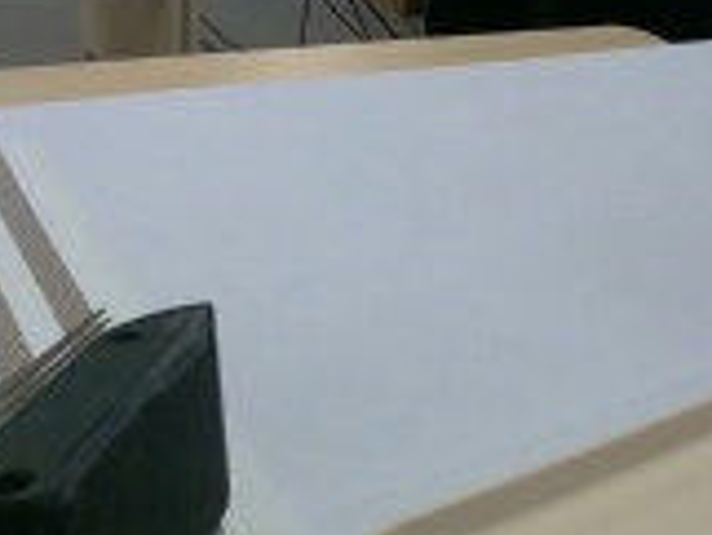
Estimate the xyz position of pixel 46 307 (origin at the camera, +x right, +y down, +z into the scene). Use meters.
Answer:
(-0.099, 0.013, 0.327)

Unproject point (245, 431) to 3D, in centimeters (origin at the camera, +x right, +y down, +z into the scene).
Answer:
(-3.1, 4.7, 28.4)

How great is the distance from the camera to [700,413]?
290 mm

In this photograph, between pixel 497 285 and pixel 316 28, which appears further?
pixel 316 28

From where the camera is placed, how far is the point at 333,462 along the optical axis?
0.902 ft

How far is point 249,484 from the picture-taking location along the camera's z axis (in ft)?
0.873

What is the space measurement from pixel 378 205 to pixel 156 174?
92 mm

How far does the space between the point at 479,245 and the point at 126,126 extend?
172mm

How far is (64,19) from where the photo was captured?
1.651 metres

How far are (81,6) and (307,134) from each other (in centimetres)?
132.3

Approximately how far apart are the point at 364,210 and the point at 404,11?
1.706 meters

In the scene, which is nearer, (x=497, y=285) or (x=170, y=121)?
(x=497, y=285)

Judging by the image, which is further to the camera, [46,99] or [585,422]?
[46,99]

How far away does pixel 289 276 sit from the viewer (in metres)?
0.356

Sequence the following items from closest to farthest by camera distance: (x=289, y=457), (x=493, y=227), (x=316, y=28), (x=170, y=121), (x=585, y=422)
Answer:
(x=289, y=457)
(x=585, y=422)
(x=493, y=227)
(x=170, y=121)
(x=316, y=28)

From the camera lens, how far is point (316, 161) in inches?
17.38

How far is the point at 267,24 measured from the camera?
1891 millimetres

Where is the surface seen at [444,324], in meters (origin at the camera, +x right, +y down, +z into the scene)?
(0.032, 0.020, 0.339)

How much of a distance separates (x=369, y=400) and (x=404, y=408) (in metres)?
0.012

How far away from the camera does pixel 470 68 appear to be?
1.870 feet

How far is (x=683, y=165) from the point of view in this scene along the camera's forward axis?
48.0 cm

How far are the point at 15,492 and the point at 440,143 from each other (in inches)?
16.30

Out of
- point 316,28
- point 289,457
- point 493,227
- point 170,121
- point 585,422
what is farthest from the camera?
point 316,28
